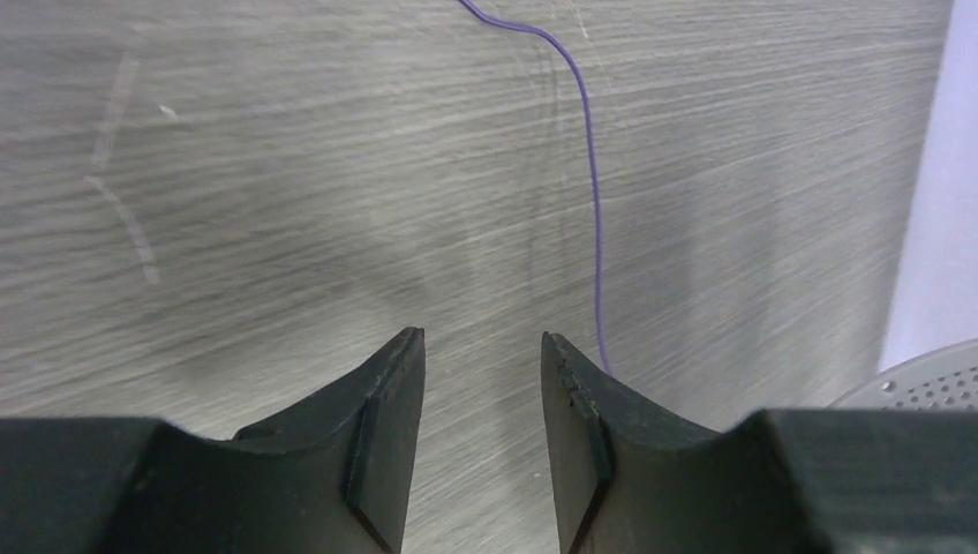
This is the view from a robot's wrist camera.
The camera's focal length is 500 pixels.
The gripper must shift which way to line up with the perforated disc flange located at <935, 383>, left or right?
Right
